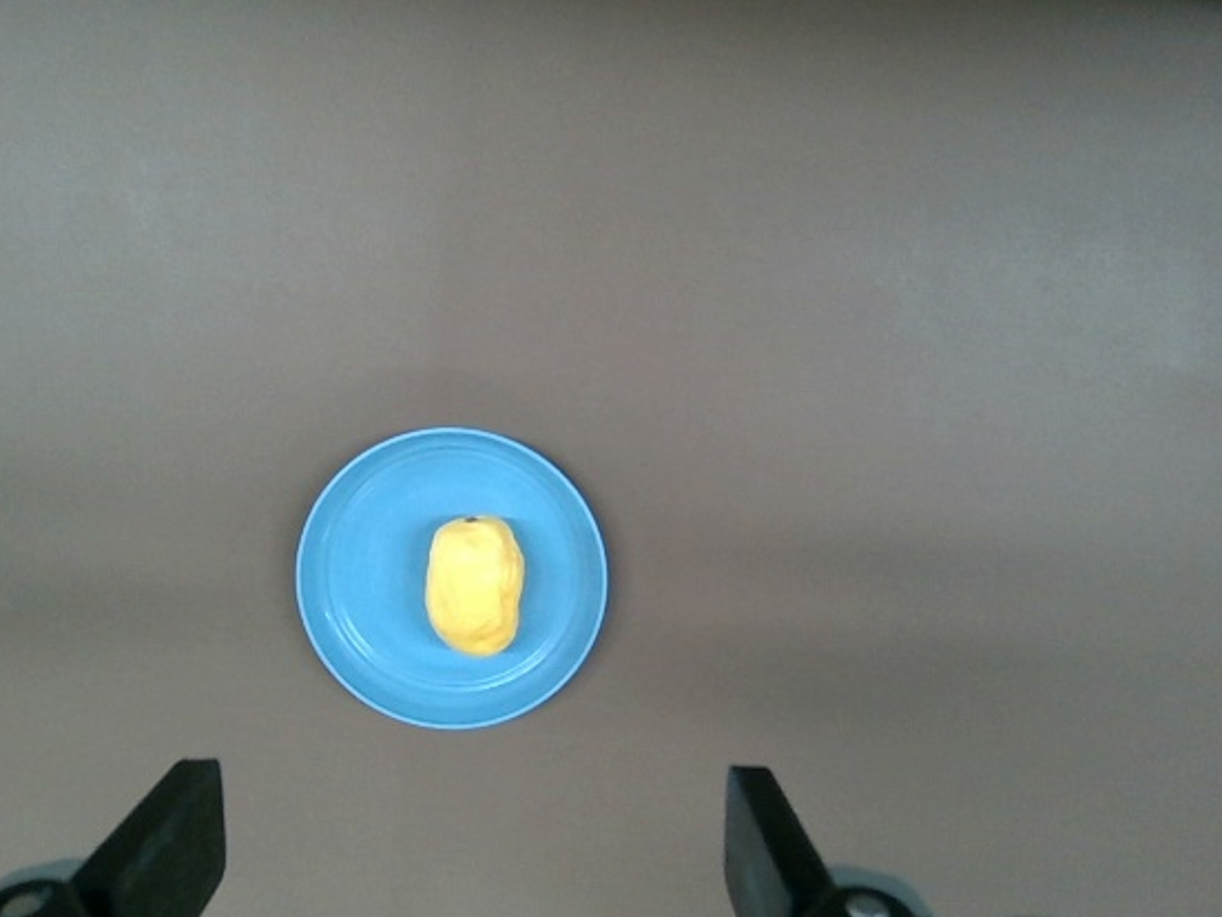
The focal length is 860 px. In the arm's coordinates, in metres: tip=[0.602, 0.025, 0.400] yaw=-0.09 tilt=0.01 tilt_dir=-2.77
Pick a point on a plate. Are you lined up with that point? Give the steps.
Plate: pixel (355, 581)
Going straight down, the gripper lands at: (523, 491)
Offset right in the picture ≈ -0.111 m
Offset up in the picture ≈ -0.058 m
Picture right, in the arm's axes = (cos(yaw), sin(yaw)) = (cos(-0.09), sin(-0.09)) = (0.996, -0.090)
Picture up, in the arm's axes = (-sin(yaw), cos(yaw)) = (0.090, 0.996)
Move = offset right · picture right + offset up · picture up = -0.111 · (0.996, -0.090) + (-0.058) · (0.090, 0.996) = (-0.116, -0.048) m
New position = tip + move = (0.602, 0.025) + (-0.116, -0.048) = (0.486, -0.023) m
Distance to move = √((-0.116)² + (-0.048)²) = 0.126 m
Lined up (within 0.02 m)? 0.126 ≥ 0.02, so no
